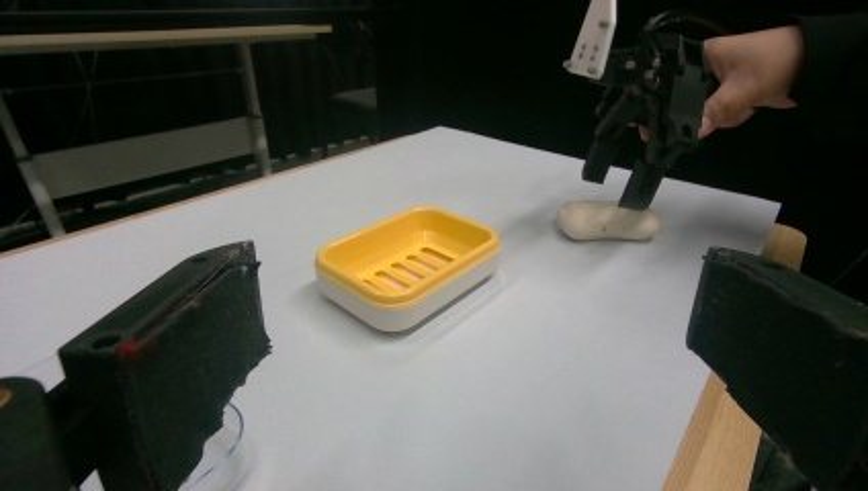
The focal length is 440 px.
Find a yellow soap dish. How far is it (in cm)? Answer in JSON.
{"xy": [402, 266], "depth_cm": 35.9}
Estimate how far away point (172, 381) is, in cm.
6.4
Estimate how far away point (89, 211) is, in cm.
196.3
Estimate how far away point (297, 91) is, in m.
2.492
